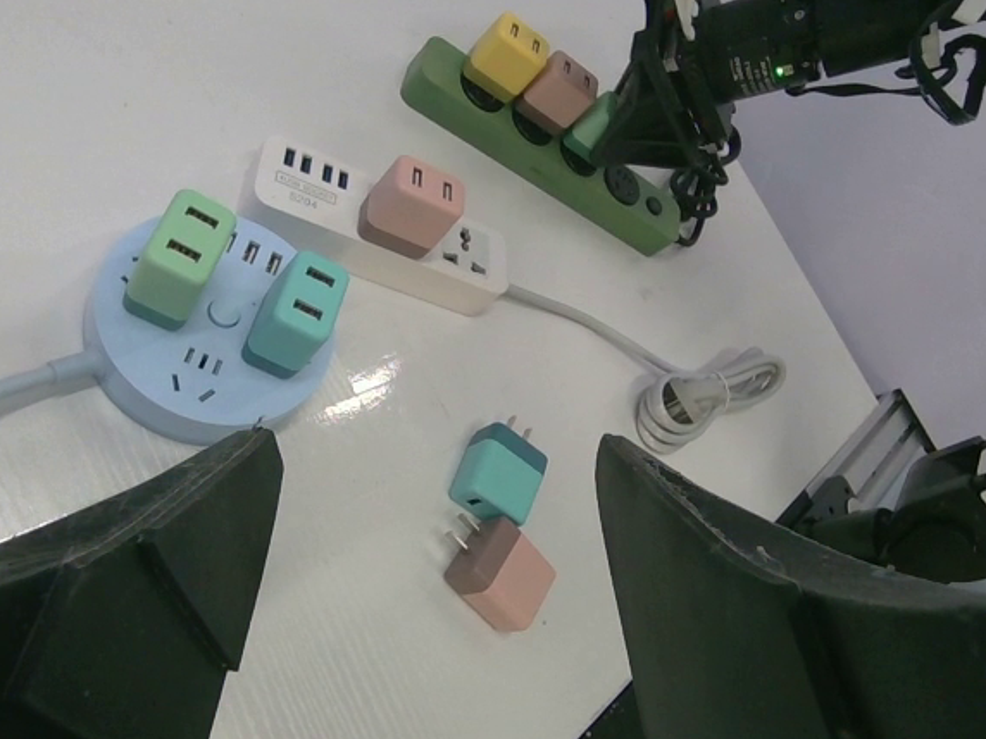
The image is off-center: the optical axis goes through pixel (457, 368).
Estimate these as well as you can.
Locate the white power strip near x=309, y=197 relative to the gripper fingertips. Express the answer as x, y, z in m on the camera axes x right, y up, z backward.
[-0.073, 0.105, -0.202]

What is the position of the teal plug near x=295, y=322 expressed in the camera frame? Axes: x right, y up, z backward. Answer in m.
[-0.065, 0.018, -0.270]

